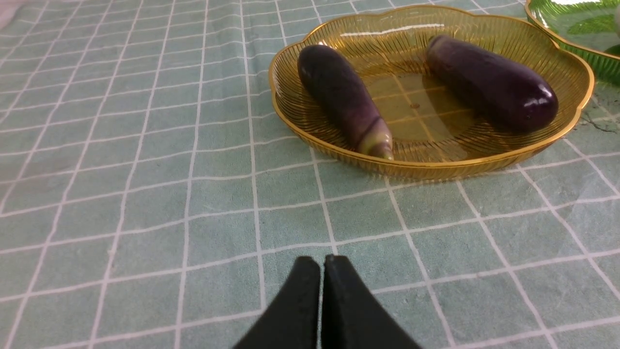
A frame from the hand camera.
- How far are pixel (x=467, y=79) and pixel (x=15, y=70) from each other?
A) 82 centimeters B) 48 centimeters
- B)
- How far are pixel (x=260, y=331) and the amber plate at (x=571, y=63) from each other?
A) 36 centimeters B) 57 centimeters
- A)
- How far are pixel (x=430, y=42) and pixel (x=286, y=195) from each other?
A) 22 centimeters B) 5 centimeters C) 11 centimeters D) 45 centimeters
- A)
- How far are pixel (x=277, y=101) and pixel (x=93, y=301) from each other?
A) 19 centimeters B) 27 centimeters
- A)
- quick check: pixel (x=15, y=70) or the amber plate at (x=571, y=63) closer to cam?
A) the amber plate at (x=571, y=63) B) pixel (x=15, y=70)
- A)
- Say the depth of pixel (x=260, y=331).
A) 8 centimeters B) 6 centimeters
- A)
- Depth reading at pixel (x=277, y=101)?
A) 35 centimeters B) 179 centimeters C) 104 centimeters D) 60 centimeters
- A)
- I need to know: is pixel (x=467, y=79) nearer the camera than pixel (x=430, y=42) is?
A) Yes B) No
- A)
